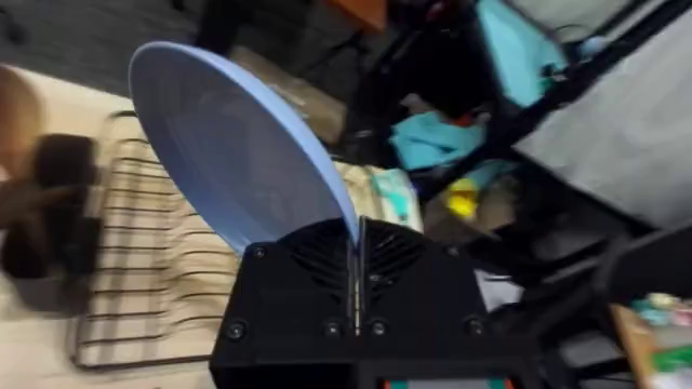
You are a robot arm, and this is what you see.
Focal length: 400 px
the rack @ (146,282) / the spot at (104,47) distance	1406 mm.
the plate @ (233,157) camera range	224 mm.
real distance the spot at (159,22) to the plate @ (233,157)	1768 mm.
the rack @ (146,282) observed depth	457 mm.
